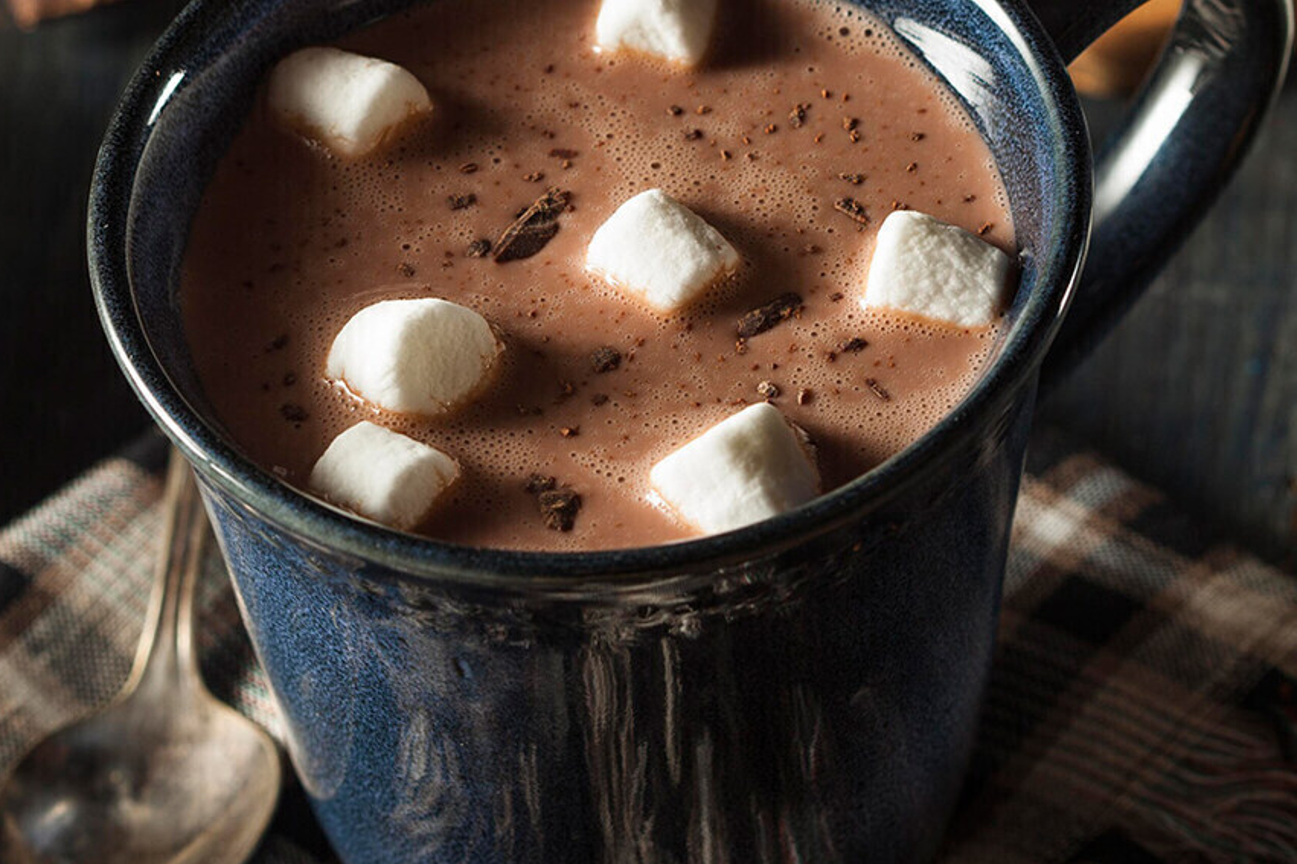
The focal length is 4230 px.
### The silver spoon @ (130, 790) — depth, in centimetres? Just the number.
42.1

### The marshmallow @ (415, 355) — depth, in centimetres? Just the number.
35.8

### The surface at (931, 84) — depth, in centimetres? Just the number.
38.1

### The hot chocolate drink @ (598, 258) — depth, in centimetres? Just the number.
36.9

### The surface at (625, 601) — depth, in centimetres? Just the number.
33.2

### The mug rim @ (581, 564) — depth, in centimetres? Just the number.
32.9

